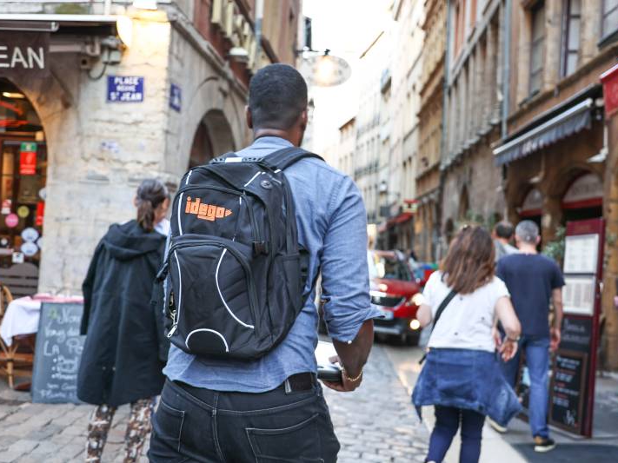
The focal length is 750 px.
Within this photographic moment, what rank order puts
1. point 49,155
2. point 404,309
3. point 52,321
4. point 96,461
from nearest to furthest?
point 96,461, point 52,321, point 49,155, point 404,309

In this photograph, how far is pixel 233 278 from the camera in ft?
6.10

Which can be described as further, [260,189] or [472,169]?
[472,169]

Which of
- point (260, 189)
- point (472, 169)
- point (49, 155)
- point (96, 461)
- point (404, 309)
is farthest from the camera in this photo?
point (472, 169)

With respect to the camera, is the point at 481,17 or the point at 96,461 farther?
the point at 481,17

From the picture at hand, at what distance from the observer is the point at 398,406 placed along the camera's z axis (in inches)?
300

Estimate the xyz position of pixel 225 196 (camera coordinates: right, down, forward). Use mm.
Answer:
(-217, -90, 1932)

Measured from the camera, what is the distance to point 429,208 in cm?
3297

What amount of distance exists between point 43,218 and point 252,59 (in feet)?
20.0

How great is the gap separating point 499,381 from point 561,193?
10614mm

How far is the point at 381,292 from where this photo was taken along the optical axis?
12968 millimetres

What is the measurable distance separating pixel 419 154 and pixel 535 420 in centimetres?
3233

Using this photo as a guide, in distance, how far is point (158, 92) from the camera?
8324mm

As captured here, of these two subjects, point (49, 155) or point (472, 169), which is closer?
point (49, 155)

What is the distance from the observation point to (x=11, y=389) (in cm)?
710

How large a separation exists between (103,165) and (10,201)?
169 cm

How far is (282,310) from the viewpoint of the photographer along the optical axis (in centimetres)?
191

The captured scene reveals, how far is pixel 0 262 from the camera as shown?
361 inches

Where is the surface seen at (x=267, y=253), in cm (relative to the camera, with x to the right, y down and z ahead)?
(-11, 6, 190)

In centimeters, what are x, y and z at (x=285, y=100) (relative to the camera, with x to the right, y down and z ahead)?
(-7, -38, 214)

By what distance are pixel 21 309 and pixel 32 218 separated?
7.94 ft

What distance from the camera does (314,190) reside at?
2020 millimetres

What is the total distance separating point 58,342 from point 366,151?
197 ft
